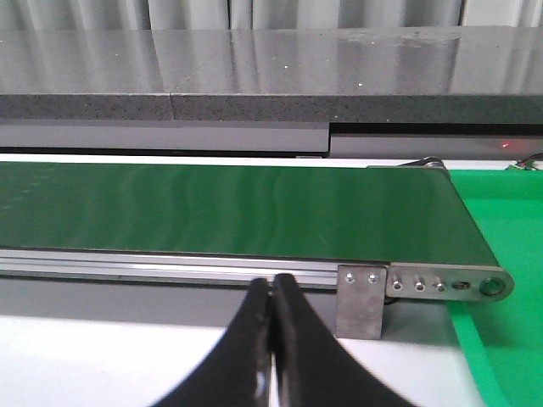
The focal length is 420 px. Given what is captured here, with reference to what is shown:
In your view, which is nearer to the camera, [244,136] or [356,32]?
[244,136]

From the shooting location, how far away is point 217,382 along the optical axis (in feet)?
0.220

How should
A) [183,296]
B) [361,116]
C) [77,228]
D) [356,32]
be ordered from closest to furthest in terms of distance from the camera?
[77,228], [183,296], [361,116], [356,32]

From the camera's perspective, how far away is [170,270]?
12.17 inches

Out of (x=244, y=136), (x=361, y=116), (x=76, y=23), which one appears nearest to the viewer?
(x=361, y=116)

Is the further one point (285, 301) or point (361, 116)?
point (361, 116)

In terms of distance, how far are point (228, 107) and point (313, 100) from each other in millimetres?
117

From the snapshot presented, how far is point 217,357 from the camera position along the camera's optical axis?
0.246ft

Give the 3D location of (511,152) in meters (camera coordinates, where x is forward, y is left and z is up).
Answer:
(0.586, -0.337, 0.058)

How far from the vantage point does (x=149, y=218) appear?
1.140 ft

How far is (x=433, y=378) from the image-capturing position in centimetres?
28.9

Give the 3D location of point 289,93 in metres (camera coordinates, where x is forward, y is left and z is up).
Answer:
(0.570, -0.029, 0.136)

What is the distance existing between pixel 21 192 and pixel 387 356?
13.72 inches

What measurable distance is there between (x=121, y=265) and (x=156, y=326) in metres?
0.062

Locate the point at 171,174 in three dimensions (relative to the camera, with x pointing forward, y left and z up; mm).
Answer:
(419, 97, 20)

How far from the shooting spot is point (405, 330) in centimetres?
32.6

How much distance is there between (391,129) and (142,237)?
40.5 cm

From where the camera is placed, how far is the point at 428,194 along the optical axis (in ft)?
1.213

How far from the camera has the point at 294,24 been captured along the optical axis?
1.185m

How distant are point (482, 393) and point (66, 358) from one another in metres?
0.282

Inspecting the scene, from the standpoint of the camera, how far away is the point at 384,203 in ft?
1.177

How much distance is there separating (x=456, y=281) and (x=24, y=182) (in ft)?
1.291

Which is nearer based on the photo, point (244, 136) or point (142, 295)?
point (142, 295)
